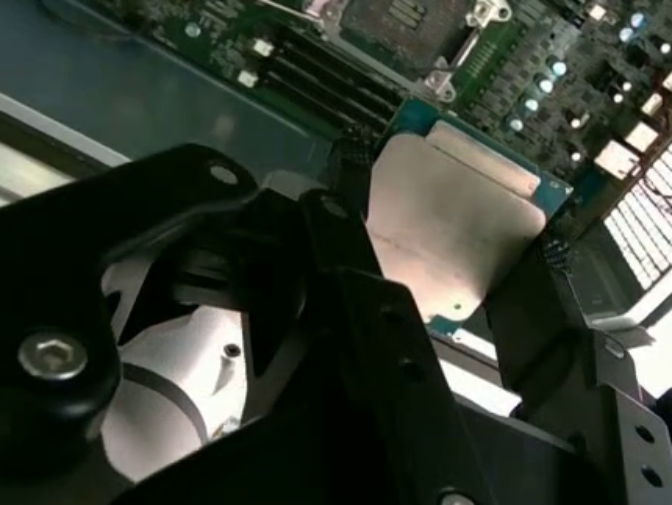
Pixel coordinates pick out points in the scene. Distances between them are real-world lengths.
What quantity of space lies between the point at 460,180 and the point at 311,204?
46 millimetres

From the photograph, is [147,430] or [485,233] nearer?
[485,233]

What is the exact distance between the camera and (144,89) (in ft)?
1.250

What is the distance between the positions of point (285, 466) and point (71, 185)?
50 millimetres

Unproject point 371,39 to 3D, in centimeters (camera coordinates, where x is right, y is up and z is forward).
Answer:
(2.1, 12.2, 35.8)

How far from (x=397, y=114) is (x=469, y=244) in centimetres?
3.6

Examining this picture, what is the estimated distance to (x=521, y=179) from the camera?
137mm

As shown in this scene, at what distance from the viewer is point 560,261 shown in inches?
5.50

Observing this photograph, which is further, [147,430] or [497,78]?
[147,430]

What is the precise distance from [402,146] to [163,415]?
1.034ft

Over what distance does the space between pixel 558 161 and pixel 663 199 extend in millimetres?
83

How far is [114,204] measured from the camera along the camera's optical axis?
0.298 ft

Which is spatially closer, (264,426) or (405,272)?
(264,426)

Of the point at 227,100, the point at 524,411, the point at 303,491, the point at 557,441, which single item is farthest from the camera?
the point at 227,100

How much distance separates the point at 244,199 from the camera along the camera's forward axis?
0.105m

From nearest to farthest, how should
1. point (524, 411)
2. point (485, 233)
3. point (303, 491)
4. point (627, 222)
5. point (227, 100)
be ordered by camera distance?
point (303, 491) → point (524, 411) → point (485, 233) → point (627, 222) → point (227, 100)

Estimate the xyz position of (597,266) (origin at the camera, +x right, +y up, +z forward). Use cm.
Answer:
(14.9, -0.8, 34.1)

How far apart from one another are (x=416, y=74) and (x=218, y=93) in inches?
4.67

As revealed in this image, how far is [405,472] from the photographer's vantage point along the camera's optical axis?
0.063 metres

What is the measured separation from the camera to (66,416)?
63mm

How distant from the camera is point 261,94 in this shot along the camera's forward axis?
0.379 meters

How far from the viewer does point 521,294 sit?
0.469 ft

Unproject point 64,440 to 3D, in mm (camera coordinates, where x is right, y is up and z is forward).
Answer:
(-27, -19, 64)
